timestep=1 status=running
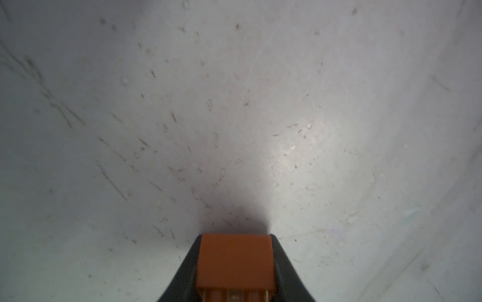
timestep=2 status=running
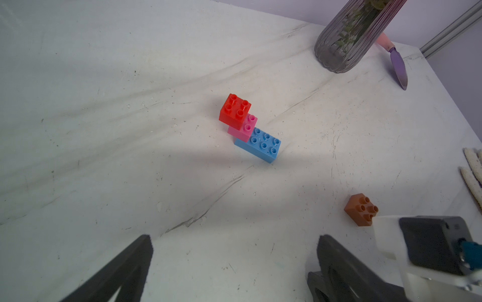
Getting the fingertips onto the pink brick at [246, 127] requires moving 1.3 centimeters to the right, 0.8 centimeters up and 15.4 centimeters forward.
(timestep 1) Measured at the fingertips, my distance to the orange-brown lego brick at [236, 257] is 2.4 centimeters.
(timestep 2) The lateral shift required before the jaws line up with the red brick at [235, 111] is 0.3 centimeters to the left.
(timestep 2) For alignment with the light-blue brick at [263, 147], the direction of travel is right.
